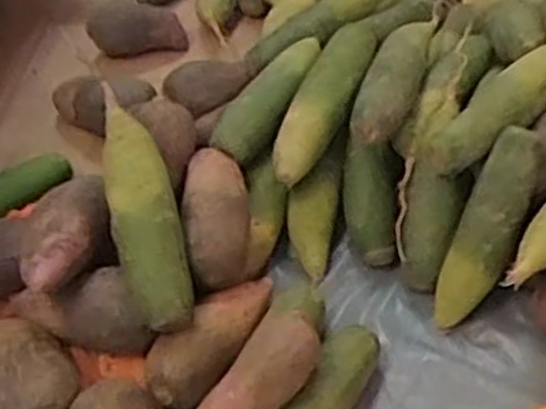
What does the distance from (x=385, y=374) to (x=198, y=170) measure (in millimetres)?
272

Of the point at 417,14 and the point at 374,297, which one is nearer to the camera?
the point at 374,297

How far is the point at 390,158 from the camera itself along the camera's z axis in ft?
2.82

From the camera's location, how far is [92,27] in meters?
1.12

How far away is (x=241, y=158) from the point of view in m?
0.90

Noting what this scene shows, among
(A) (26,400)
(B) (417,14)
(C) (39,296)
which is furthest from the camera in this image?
(B) (417,14)

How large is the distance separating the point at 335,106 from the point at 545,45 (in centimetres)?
22.5

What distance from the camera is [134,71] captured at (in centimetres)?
116.1

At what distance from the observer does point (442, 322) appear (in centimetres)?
78.3

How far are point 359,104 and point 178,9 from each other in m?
0.52

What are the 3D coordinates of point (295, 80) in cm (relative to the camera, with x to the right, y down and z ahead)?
(2.6, -14.1, 93.8)

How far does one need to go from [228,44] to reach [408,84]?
0.34m

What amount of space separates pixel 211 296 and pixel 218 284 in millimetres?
13

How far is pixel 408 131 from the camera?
854 millimetres

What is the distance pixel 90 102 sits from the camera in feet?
3.22

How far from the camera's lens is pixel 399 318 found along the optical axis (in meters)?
0.82

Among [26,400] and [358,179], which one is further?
[358,179]

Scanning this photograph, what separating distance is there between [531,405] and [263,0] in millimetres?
662

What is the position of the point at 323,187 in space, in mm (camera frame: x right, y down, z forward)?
(53, -18, 864)

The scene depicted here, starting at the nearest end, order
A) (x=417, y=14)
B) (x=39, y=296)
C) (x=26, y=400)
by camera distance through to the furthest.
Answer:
(x=26, y=400), (x=39, y=296), (x=417, y=14)

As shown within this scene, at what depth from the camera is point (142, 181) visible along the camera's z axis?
0.75m

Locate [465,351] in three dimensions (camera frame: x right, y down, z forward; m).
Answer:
(0.183, 0.140, 0.775)
